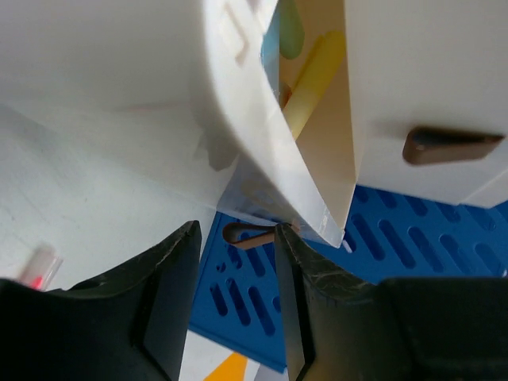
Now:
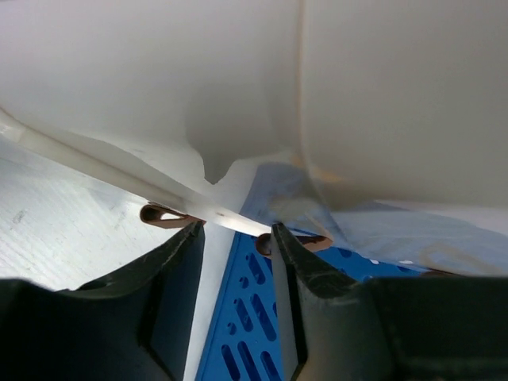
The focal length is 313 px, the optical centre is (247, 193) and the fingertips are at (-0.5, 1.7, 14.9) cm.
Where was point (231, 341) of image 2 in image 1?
[220, 278]
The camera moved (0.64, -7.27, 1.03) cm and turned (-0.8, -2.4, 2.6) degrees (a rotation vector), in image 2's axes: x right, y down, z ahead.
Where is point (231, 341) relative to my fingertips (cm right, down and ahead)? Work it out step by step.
Same point in image 1: (220, 278)
Lens distortion: small
Corrected for the turn = (220, 278) rotated by (0.8, 2.4, -2.6) degrees = (237, 274)
Shift in y = 274 - 341 = -67 px
Pixels from centre = 274 - 193 = 81 px
Depth = (focal length * move down - pixels from centre * move ahead) / shift = (313 * (-7.27) - 81 * 1.03) / (-67) = (-2275.51 - 83.43) / (-67) = -2358.94 / (-67) = 35.2 cm
Right of the camera ~ -1.9 cm
Down from the camera ~ 16.8 cm
Offset = (right, down, depth) - fingertips = (-1.9, 16.8, 35.2) - (-0.5, 1.7, 14.9) = (-1.4, 15.1, 20.3) cm
Would the fingertips close on that exact spot? no
